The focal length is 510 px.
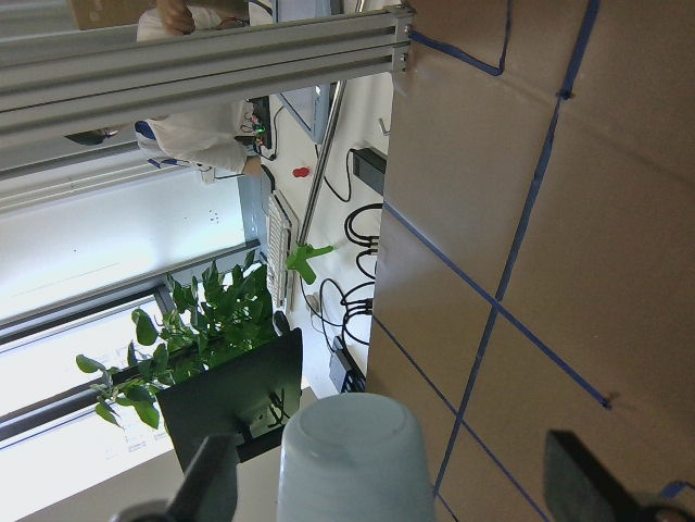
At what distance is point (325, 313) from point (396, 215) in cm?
64.5

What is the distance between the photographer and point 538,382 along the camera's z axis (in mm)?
570

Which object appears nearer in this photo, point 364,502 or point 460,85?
point 364,502

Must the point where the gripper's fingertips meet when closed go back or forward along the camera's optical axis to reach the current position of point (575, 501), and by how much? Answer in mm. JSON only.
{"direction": "back", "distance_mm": 36}

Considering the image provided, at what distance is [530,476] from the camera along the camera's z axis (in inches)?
25.30

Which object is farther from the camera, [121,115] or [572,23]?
[121,115]

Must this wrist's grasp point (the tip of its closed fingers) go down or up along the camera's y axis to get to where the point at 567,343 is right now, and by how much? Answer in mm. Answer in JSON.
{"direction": "down", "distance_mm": 26}

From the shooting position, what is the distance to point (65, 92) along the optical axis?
1.352 feet

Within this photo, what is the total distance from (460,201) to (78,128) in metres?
0.396

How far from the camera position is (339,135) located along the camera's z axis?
94.3 cm

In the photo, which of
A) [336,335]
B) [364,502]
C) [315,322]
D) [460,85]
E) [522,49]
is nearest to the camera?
[364,502]

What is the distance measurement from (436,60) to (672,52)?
252mm

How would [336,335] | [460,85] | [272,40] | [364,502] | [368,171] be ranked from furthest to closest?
[336,335] > [368,171] > [460,85] > [272,40] > [364,502]

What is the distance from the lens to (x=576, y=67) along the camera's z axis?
40.8 cm

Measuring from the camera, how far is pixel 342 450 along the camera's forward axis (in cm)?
18.8

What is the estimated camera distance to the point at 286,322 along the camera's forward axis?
64.80 inches

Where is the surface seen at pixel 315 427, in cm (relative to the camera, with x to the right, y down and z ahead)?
(-1.4, 6.6, 20.0)

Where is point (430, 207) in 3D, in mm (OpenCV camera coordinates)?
(103, -68, 641)

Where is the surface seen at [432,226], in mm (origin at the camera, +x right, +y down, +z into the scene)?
(107, -44, 650)

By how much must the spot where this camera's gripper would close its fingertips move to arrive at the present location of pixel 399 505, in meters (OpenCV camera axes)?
(0.006, 0.032, 0.026)

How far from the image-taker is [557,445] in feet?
0.442

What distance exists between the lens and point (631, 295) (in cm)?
43.0

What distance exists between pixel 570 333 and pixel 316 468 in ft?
1.292

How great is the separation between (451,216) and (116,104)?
1.239ft

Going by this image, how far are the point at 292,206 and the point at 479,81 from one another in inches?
32.33

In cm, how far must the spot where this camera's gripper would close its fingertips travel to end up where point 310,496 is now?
4.7

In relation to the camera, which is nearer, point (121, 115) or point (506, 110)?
point (121, 115)
